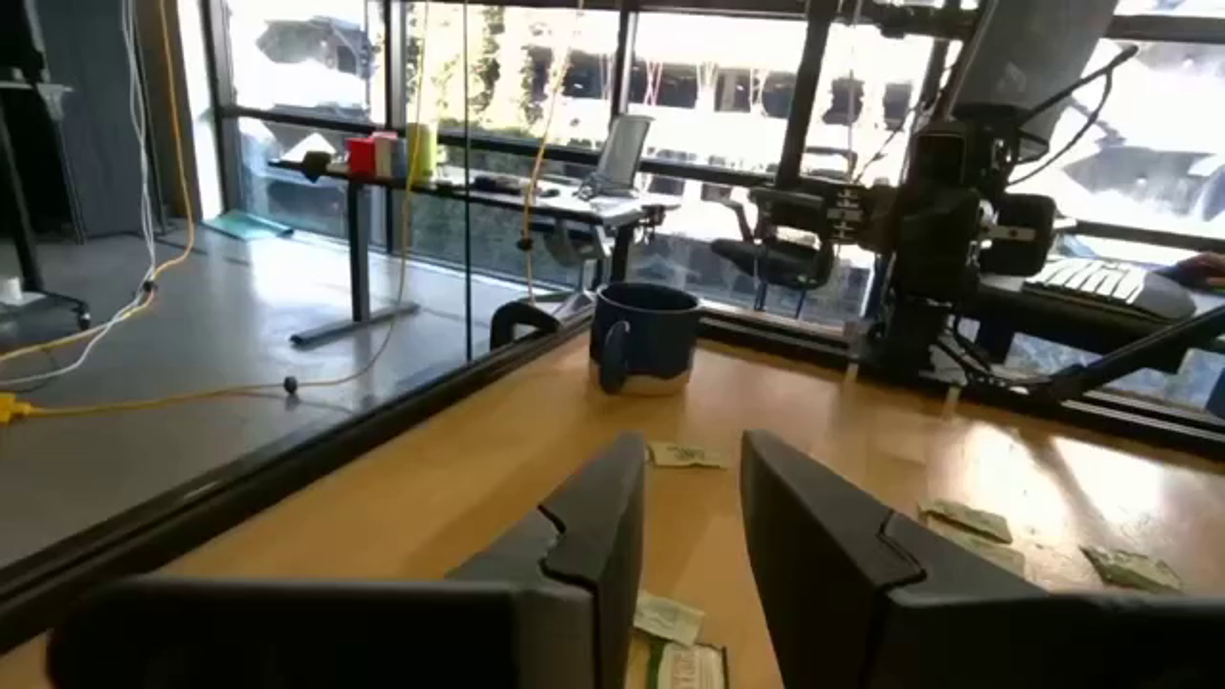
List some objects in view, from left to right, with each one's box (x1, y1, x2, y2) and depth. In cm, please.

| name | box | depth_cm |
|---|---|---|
| standing desk | [165, 333, 1225, 689] | 41.4 |
| standing desk | [268, 161, 678, 346] | 214.2 |
| red box | [346, 138, 375, 176] | 232.0 |
| computer monitor | [588, 115, 653, 195] | 278.0 |
| dark blue mug | [590, 283, 701, 394] | 56.9 |

